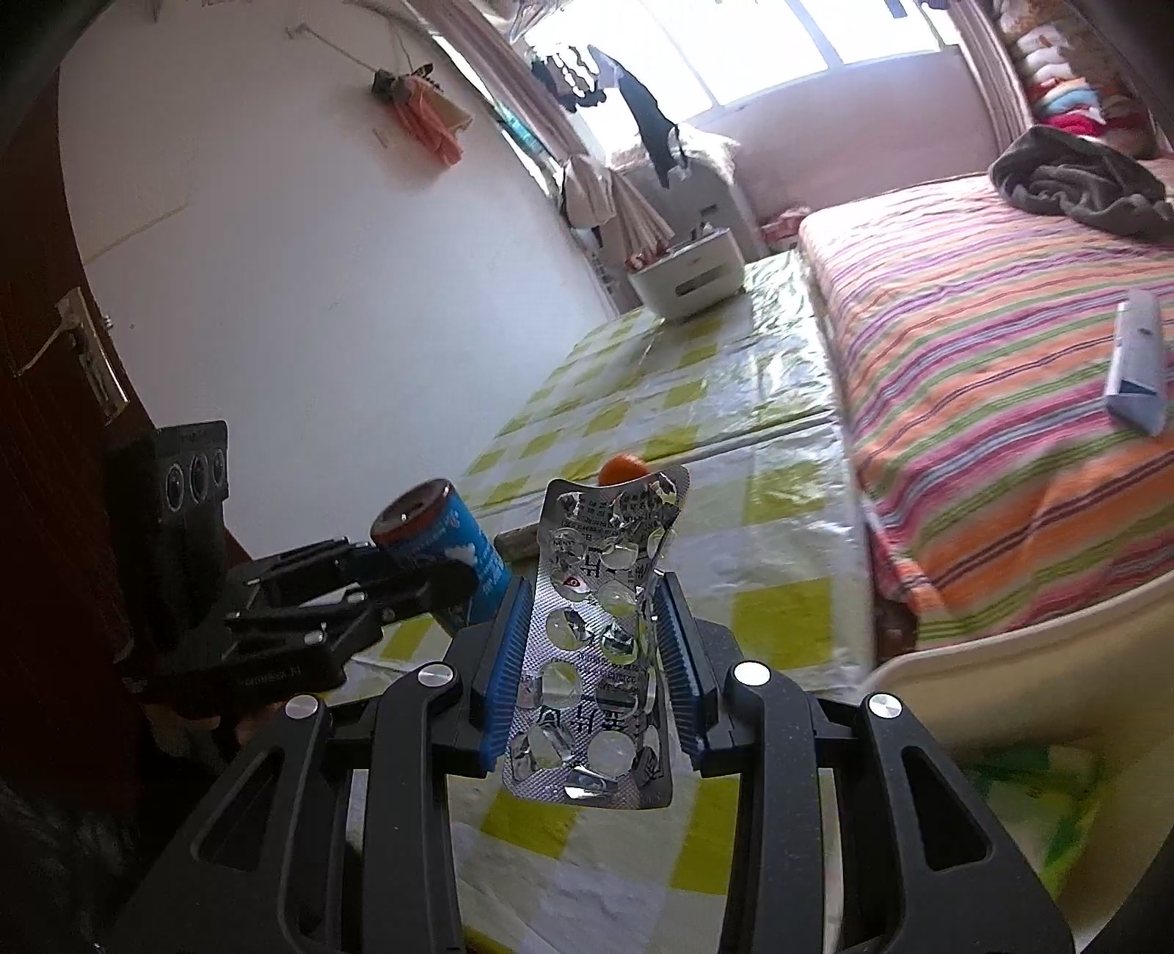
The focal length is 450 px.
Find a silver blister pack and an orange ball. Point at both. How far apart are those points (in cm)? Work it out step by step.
Silver blister pack: at (588, 733), depth ~ 9.5 cm
Orange ball: at (621, 468), depth ~ 37.0 cm
Offset in the image plane ~ 7.5 cm
Depth offset = 37.0 - 9.5 = 27.5 cm
Total distance = sqrt(offset in the image plane**2 + depth offset**2) = sqrt(7.5**2 + 27.5**2) = 28.5 cm
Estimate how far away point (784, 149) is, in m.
1.777
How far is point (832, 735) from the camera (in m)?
0.063
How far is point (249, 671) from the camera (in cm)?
10.7
